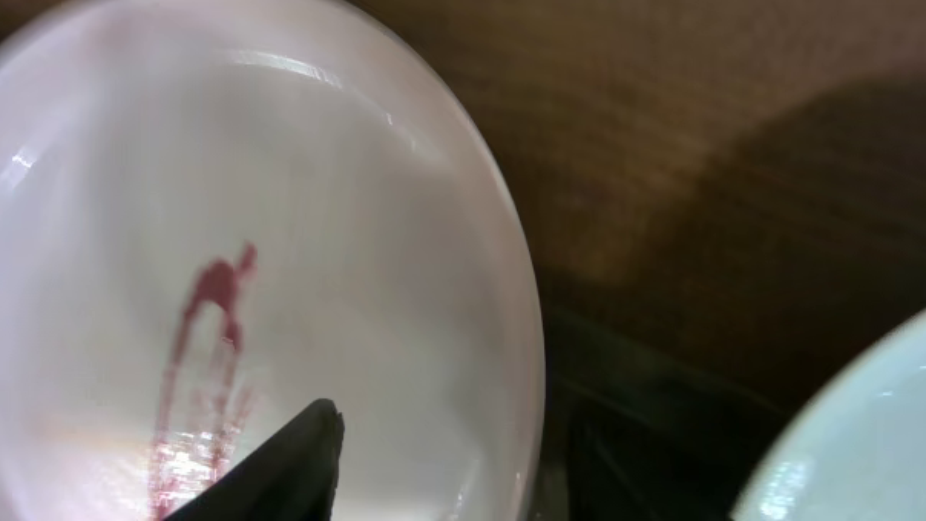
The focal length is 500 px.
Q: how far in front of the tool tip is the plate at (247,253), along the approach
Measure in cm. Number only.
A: 5.5
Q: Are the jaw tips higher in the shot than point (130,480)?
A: yes
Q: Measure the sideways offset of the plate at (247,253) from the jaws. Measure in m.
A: left: 0.057
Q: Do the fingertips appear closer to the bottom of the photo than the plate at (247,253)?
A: yes
